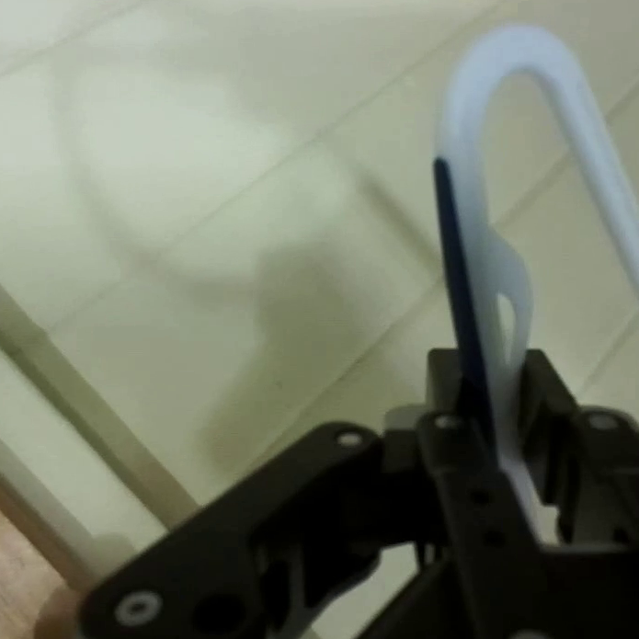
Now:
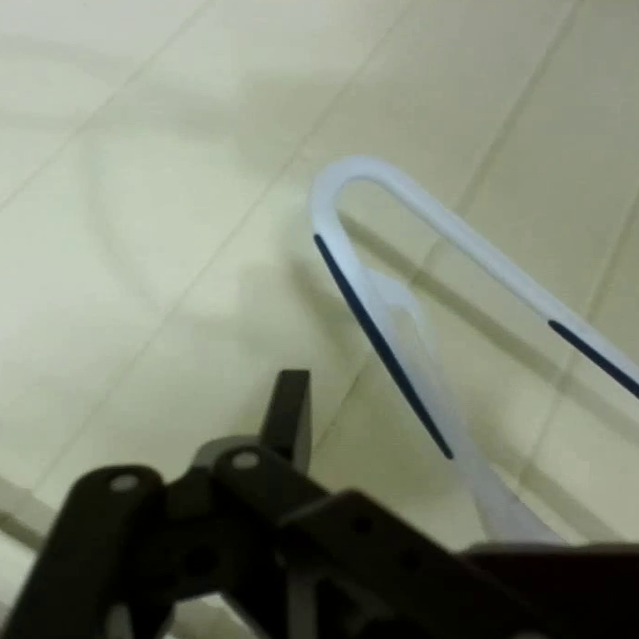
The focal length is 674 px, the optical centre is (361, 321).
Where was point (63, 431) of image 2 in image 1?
[96, 282]
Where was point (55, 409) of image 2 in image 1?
[93, 257]
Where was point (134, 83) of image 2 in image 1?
out of view
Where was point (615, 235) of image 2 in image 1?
out of view
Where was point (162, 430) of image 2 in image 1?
[194, 312]
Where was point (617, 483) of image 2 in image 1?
hidden
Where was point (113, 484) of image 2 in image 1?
on the gripper
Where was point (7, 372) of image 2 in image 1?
[53, 203]
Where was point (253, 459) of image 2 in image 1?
on the gripper
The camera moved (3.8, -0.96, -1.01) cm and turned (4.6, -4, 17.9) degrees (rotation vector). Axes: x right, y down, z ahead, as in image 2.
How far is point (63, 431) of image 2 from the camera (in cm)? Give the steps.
Same point in image 1: (96, 282)
Lens distortion: small
Corrected for the turn = (96, 282) rotated by (-4.6, 4, -17.9) degrees = (157, 410)
Parallax in x = 157 - 63 = 94 px
Pixels from centre = 157 - 361 = -204 px
Depth = (focal length × move right - pixels from centre × move ahead) / parallax = (674 × 3.8 - (-204) × (-1.01)) / 94 = (2561.2 - 206.04) / 94 = 2355.16 / 94 = 25.1 cm
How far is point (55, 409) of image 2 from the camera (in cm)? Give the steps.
Same point in image 1: (93, 257)
Lens distortion: small
Corrected for the turn = (93, 257) rotated by (-4.6, 4, -17.9) degrees = (147, 387)
Parallax in x = 147 - 55 = 92 px
Pixels from centre = 147 - 361 = -214 px
Depth = (focal length × move right - pixels from centre × move ahead) / parallax = (674 × 3.8 - (-214) × (-1.01)) / 92 = (2561.2 - 216.14) / 92 = 2345.06 / 92 = 25.5 cm
